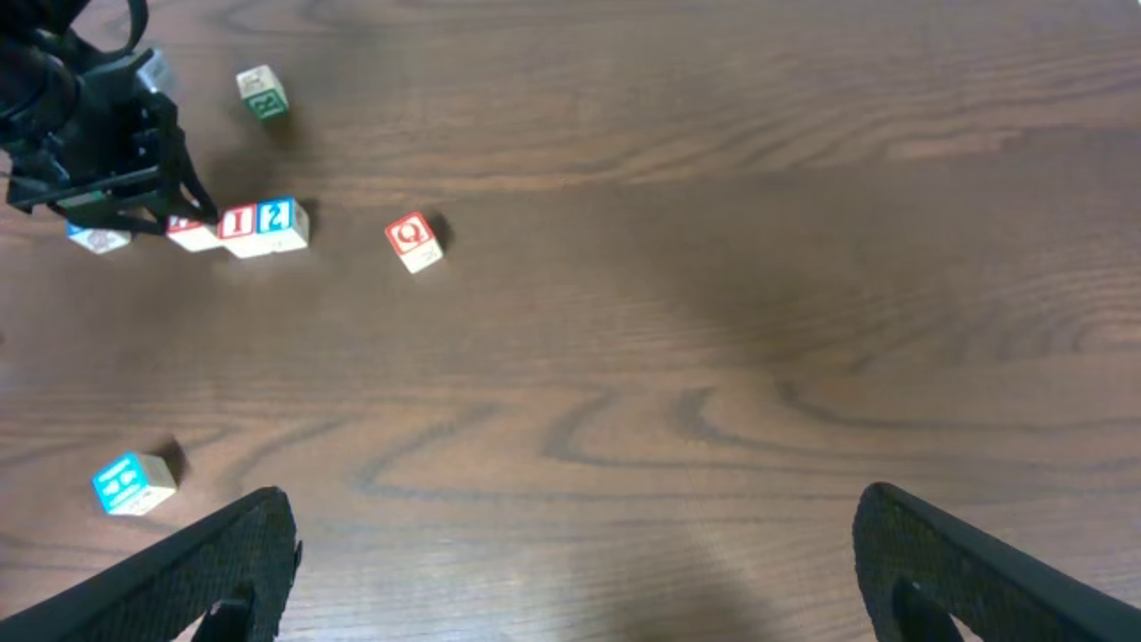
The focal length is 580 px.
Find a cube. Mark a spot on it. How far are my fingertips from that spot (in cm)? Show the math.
Where the fingertips would meet: pixel (564, 531), depth ≈ 9.5 cm
Cube: pixel (132, 484), depth ≈ 38.7 cm
Ahead = object depth − fingertip depth = 38.7 − 9.5 = 29.2 cm
Right of the fingertips ≈ -29.2 cm
Down from the fingertips ≈ 7.7 cm
Distance = √(ahead² + right² + down²) = √(29.2² + (-29.2)² + 7.7²) = 42.0 cm
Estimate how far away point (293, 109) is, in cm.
53.5
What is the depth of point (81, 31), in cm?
58.6
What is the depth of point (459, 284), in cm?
46.1
